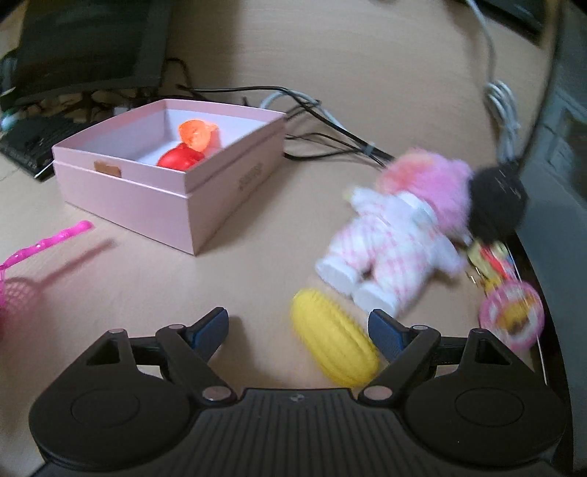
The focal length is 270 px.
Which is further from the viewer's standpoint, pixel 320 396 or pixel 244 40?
pixel 244 40

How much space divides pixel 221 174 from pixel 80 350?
16.1 centimetres

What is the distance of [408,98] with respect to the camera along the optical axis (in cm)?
33.1

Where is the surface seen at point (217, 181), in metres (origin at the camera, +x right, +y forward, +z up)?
(-0.061, 0.196, 0.049)

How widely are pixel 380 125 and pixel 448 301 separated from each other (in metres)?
0.284

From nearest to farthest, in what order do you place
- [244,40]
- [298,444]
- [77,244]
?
[298,444], [77,244], [244,40]

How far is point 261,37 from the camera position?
0.343m

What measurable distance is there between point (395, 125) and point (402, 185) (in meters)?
0.212

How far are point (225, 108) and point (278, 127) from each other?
0.089m

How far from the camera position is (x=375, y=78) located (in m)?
0.332

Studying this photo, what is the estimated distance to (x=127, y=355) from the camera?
6.5cm

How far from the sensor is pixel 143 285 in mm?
168

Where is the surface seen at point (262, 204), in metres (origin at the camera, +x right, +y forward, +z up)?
(-0.034, 0.264, 0.041)

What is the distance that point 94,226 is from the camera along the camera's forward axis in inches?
7.97

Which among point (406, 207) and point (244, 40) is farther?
point (244, 40)

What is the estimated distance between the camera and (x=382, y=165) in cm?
37.6

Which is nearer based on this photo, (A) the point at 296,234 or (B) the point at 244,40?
(A) the point at 296,234

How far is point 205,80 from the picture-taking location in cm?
41.8

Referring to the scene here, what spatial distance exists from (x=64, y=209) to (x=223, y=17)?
0.395 m

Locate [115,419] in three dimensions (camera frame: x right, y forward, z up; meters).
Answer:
(-0.036, 0.037, -0.034)

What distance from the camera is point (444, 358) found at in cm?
8.3

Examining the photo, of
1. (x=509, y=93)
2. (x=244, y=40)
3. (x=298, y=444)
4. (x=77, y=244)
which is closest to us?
(x=298, y=444)

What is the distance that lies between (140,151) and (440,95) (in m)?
0.429
